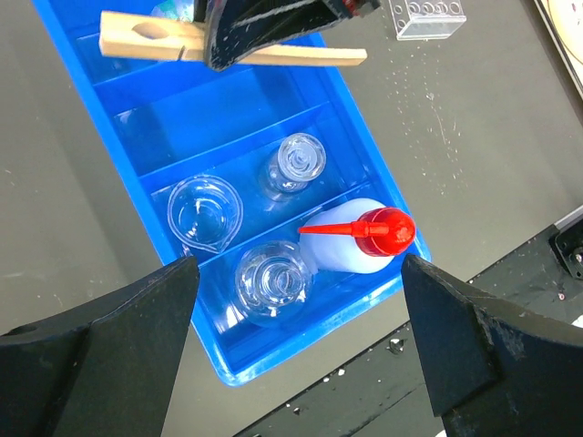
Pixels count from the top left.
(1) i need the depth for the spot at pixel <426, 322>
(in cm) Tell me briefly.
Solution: Close to 11.9 centimeters.
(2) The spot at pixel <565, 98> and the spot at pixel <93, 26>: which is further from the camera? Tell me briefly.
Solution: The spot at pixel <565, 98> lies farther out.
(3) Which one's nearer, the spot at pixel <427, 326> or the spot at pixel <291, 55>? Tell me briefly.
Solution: The spot at pixel <427, 326>, I think.
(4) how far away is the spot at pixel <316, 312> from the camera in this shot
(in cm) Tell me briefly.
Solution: The depth is 30.2 centimeters.
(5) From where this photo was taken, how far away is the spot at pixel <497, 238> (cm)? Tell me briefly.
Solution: It's 43.1 centimeters away.
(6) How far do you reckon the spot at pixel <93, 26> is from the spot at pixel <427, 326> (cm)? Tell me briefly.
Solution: ~38.3 centimeters
